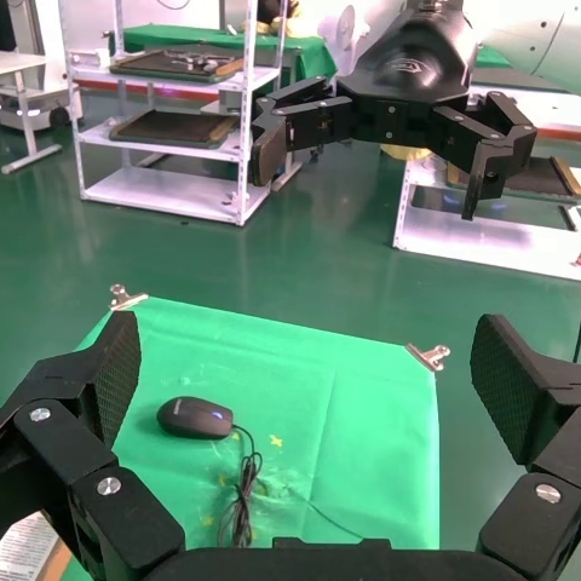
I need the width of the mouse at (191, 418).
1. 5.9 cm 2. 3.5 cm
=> 1.
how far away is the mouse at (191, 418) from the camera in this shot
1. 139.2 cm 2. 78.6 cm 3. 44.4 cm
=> 2.
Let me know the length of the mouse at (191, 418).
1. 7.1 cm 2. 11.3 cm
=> 2.
